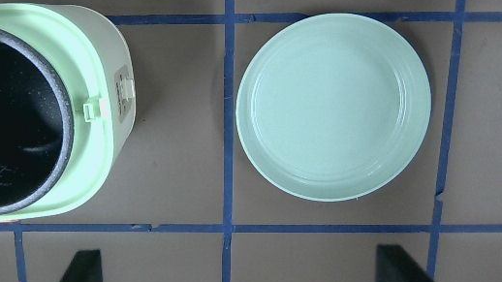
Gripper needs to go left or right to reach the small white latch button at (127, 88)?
left
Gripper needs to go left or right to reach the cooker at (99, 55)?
left
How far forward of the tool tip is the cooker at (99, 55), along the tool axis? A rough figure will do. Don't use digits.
seventeen centimetres
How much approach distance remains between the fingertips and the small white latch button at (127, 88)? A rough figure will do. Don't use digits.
twenty-five centimetres
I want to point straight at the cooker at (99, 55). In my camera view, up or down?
up
